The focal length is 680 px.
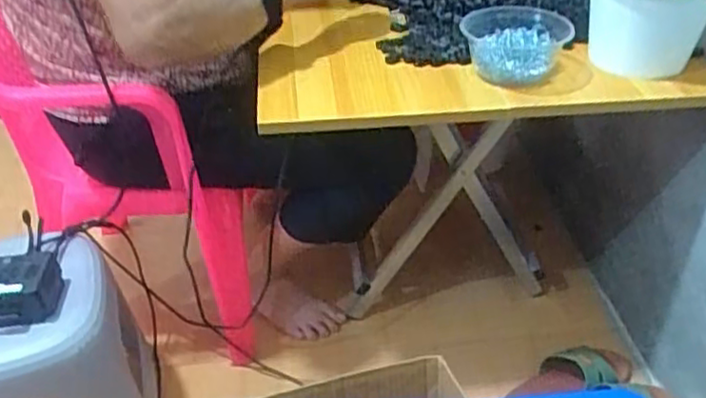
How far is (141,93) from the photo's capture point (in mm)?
879

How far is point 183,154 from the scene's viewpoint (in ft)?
3.120

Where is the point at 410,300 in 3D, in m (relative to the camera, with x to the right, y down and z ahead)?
(0.112, 0.198, 1.307)

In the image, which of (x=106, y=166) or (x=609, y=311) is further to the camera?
(x=609, y=311)

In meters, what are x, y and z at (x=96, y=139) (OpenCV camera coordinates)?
(-0.366, -0.084, 0.976)

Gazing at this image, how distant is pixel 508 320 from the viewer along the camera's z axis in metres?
1.239

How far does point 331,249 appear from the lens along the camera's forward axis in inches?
43.45

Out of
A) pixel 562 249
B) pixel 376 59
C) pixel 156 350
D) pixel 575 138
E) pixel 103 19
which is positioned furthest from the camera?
pixel 562 249

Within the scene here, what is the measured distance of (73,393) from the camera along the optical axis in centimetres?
87.2

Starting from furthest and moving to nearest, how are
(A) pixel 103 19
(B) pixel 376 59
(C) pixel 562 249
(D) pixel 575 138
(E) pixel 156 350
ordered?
(C) pixel 562 249 > (D) pixel 575 138 > (E) pixel 156 350 > (B) pixel 376 59 > (A) pixel 103 19

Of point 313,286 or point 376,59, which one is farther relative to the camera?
point 313,286

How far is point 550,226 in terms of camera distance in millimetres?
1515

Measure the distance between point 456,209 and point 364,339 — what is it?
0.915 ft

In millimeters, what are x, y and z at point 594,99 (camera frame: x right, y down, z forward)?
(288, -118, 811)

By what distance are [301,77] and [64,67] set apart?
318mm

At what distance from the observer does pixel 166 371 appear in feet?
3.771

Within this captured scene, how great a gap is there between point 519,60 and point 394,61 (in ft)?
0.561

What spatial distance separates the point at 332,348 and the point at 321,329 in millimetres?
56

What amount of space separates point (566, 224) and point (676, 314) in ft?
1.521

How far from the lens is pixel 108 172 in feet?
3.320

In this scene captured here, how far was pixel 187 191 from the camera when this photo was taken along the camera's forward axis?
98.3 centimetres

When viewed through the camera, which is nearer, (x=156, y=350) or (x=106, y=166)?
(x=106, y=166)

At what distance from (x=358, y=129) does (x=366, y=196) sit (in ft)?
0.537
